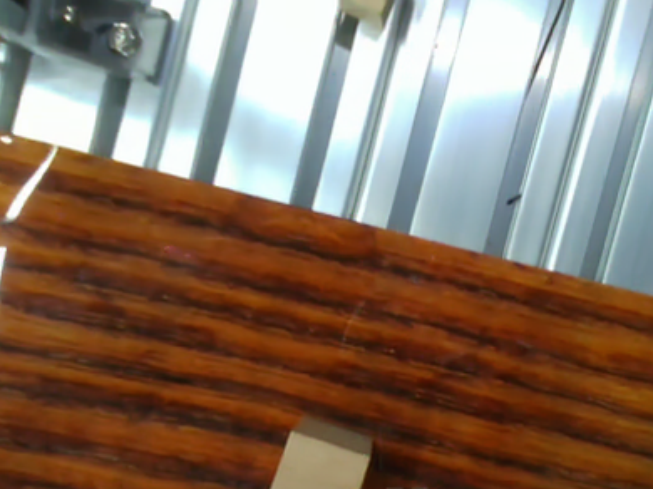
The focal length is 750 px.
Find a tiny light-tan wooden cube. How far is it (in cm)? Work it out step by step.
Location: (322, 469)
Opposite edges: (281, 460), (360, 487)
Apparent size = sqrt((360 - 281)^2 + (487 - 460)^2) = 83 px
True size: about 3.0 cm
Distance from the camera = focal length * true size / apparent size = 750 * 3.0 / 83 = 27.1 cm
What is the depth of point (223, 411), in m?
0.303
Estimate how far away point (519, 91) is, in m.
0.303
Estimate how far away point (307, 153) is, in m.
0.302
